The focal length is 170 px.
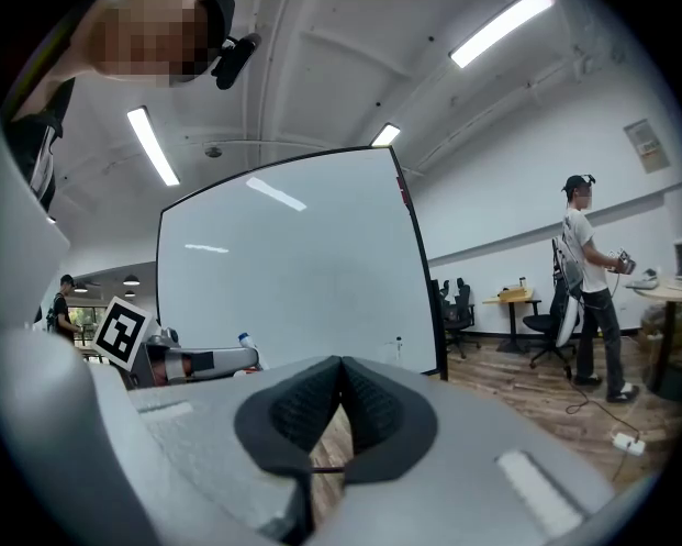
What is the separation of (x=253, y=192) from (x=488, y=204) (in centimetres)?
291.9

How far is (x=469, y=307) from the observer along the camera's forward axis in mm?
2104

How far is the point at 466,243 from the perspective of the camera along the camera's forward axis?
2.304 m

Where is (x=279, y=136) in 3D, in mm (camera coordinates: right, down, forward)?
(-915, -2030, 1984)

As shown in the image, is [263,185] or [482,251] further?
[482,251]

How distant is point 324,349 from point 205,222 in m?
0.706

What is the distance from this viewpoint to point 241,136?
5.952 ft

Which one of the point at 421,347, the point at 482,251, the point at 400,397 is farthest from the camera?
the point at 482,251

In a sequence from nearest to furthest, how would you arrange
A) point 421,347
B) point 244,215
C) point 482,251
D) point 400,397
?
point 400,397
point 421,347
point 244,215
point 482,251

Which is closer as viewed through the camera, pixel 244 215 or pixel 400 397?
pixel 400 397

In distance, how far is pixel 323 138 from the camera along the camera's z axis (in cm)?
219.7

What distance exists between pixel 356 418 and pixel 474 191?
3139mm

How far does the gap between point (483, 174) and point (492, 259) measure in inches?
51.47

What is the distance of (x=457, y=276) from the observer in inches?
99.84

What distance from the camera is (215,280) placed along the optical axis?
1.808ft

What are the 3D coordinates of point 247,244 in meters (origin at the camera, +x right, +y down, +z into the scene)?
(-0.343, -0.106, 0.560)

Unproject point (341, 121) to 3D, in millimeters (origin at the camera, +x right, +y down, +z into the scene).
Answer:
(-3, -2209, 1925)

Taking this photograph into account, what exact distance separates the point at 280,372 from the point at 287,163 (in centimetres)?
74.5

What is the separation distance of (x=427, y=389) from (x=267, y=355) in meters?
0.590

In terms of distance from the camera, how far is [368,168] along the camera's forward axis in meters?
0.577

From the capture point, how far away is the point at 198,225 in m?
0.581

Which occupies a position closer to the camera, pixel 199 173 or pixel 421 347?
pixel 421 347

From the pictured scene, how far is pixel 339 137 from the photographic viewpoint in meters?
2.215
